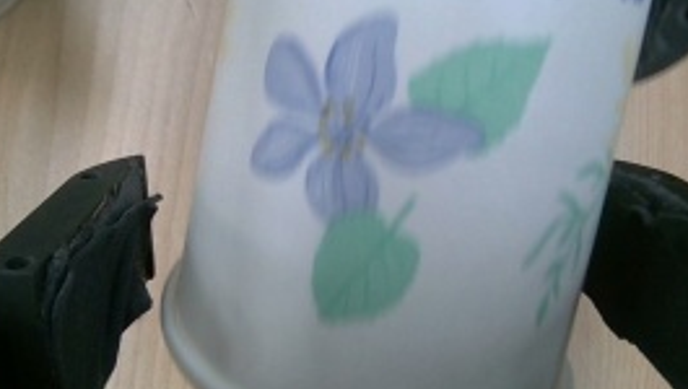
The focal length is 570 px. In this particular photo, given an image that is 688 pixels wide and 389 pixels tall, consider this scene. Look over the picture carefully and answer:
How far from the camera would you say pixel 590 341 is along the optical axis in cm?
20.3

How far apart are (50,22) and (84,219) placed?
146 millimetres

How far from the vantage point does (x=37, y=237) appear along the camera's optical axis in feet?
0.22

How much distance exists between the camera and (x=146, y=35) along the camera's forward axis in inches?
7.54

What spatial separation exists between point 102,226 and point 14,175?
127mm

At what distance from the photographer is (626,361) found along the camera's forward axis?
8.05 inches

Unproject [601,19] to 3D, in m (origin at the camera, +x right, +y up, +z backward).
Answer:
(0.028, 0.019, -0.063)

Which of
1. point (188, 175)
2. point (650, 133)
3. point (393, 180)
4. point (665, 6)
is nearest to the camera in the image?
point (393, 180)

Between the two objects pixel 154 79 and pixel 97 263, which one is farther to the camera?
pixel 154 79

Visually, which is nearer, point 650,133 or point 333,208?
point 333,208

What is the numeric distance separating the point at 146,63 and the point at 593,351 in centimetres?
18.5

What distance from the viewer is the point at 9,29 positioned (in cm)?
18.4

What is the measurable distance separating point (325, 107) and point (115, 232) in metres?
0.04

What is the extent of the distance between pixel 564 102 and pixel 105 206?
0.200 ft

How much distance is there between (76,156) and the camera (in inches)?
7.15

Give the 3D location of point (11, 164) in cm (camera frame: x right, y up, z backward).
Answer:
(-10.9, 1.0, -17.8)

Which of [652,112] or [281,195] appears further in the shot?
[652,112]

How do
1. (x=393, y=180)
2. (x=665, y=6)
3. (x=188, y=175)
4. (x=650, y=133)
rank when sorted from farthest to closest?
(x=650, y=133)
(x=188, y=175)
(x=665, y=6)
(x=393, y=180)

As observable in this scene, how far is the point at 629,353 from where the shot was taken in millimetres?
205

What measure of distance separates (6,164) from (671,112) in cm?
24.1

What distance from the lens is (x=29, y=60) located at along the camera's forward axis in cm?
18.4

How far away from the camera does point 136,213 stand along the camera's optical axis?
84 millimetres

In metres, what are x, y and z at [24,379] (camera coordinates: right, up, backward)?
(-0.038, -0.022, -0.065)
